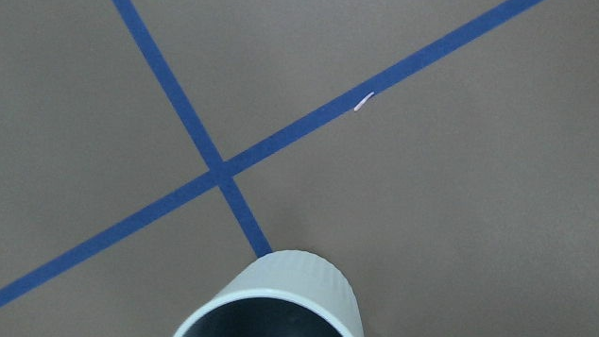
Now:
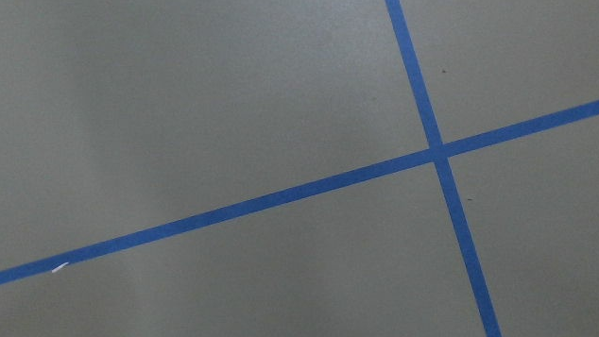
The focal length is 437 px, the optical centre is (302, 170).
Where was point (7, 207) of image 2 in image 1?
[266, 45]
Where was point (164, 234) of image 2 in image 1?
[496, 21]
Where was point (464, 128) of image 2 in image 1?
out of view
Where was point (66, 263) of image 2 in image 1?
[372, 94]
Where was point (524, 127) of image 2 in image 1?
out of view
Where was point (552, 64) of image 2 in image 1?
out of view
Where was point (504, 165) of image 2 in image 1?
out of view
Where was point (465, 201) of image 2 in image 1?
out of view
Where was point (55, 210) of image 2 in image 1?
[334, 32]
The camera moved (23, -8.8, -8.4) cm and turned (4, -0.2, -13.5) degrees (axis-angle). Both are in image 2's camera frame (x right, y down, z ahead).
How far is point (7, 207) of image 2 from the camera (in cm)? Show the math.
Match in image 1: (266, 45)
Lens distortion: small
Without the rotation = (266, 45) rotated by (-4, 0.2, 13.5) degrees = (294, 73)
Shift in x = 294 - 7 = 287 px
Pixels from centre = 294 - 302 = -8 px
Depth = (focal length * move right - pixels from centre * move ahead) / shift = (437 * 23 - (-8) * (-8.4)) / 287 = (10051 - 67.2) / 287 = 9983.8 / 287 = 34.8 cm
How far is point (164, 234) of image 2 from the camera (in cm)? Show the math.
Match in image 1: (496, 21)
Lens distortion: small
Without the rotation = (496, 21) rotated by (-4, 0.2, 13.5) degrees = (520, 102)
Shift in x = 520 - 164 = 356 px
Pixels from centre = 520 - 302 = 218 px
Depth = (focal length * move right - pixels from centre * move ahead) / shift = (437 * 23 - 218 * (-8.4)) / 356 = (10051 - (-1831.2)) / 356 = 11882.2 / 356 = 33.4 cm
